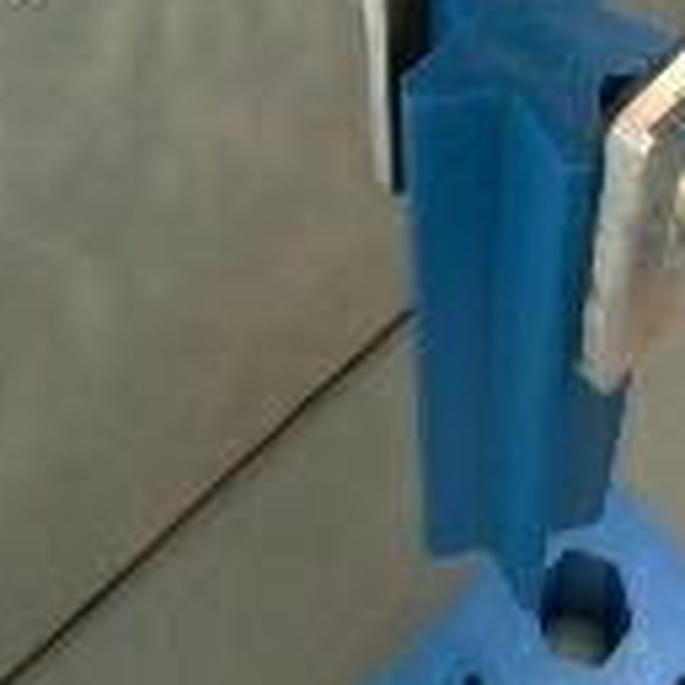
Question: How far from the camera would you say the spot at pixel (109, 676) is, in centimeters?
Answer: Roughly 42.0 cm.

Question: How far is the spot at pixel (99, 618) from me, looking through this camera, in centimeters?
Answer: Roughly 43.7 cm.

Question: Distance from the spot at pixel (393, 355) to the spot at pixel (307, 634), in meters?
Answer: Roughly 0.136 m.

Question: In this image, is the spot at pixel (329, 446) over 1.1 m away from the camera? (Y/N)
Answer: N.

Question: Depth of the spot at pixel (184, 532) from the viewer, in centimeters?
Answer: Roughly 45.4 cm.

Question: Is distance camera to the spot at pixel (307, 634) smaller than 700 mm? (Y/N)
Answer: Y.

